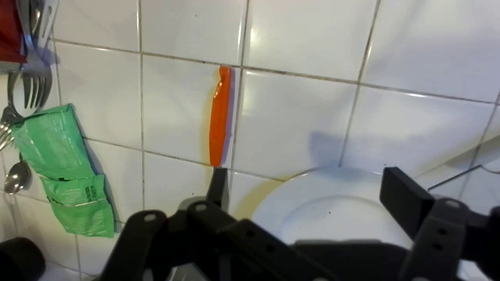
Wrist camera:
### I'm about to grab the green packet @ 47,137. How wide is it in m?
0.077

